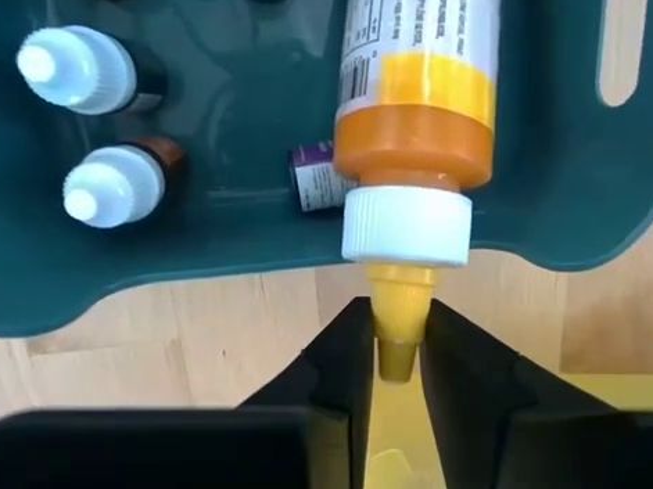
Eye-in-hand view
> Work out how far the teal tray at pixel column 637, row 202 is from the camera's viewpoint. Give it in centimetres.
9.6 centimetres
> What depth does the camera see the surface at column 357, row 464 at? Give it in centimetres.
7.2 centimetres
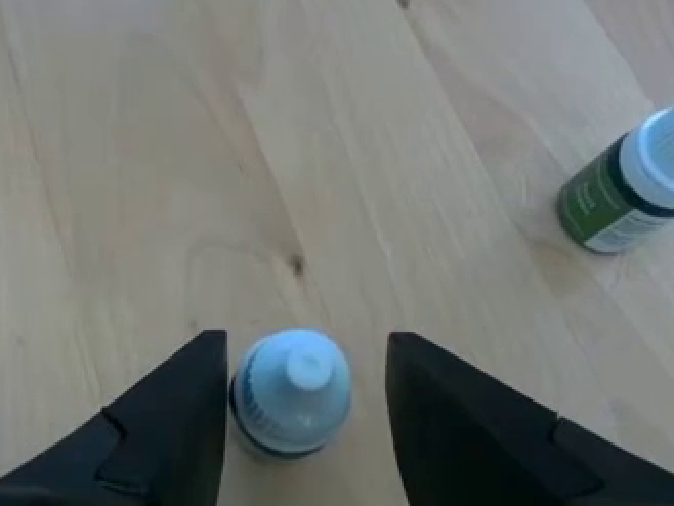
> Work out how far the surface at column 662, row 44 is from the camera's viewpoint. Give it in centimetres.
18.0 centimetres
> What depth does the camera see the green bottle at pixel column 666, row 169 at? Give it in centimetres.
12.6 centimetres
